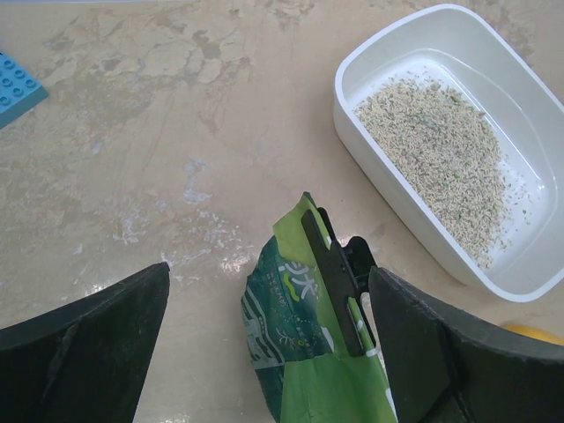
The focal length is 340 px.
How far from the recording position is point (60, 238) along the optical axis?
36.4cm

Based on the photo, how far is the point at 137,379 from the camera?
116 millimetres

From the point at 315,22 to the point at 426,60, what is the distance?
179mm

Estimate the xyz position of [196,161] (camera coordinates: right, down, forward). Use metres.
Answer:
(-0.110, -0.064, 0.416)

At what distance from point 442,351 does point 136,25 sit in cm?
51.6

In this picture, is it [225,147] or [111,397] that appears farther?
[225,147]

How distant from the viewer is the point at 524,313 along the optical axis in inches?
18.00

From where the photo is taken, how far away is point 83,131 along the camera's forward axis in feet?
1.302

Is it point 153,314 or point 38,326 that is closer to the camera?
point 38,326

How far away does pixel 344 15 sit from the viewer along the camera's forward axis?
1.712ft

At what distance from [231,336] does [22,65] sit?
399mm

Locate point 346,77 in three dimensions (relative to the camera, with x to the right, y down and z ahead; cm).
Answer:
(7.3, -16.9, 42.0)

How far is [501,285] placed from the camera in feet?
1.374

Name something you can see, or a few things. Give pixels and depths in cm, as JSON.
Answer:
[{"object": "black clip", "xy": [330, 282], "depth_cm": 22.7}]

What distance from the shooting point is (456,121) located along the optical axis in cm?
49.3

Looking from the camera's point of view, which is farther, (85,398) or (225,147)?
(225,147)

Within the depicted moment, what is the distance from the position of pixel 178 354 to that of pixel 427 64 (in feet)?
1.728

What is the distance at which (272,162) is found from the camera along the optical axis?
0.436m
